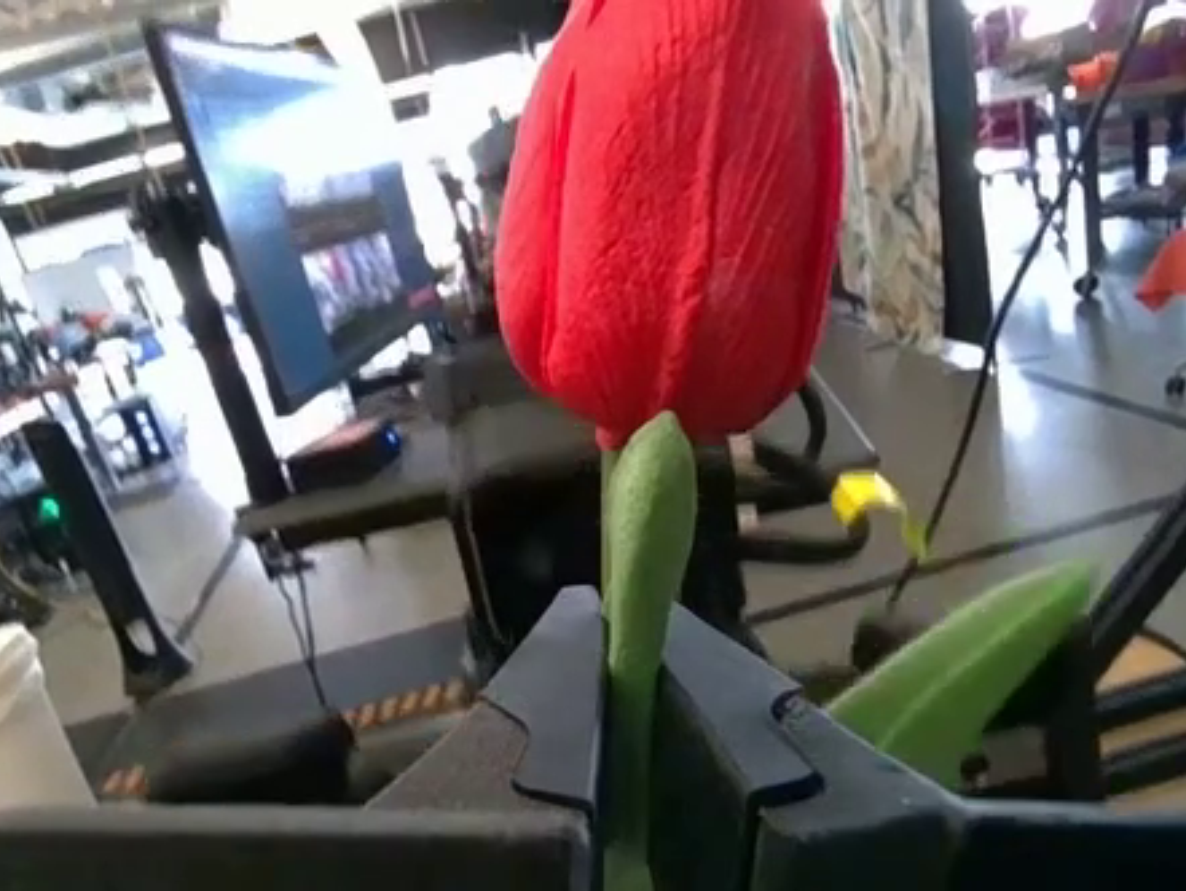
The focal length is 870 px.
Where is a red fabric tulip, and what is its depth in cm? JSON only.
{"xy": [672, 210], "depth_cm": 8.7}
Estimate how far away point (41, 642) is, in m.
3.60
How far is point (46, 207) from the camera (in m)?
4.79
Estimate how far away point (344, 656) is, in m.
2.88
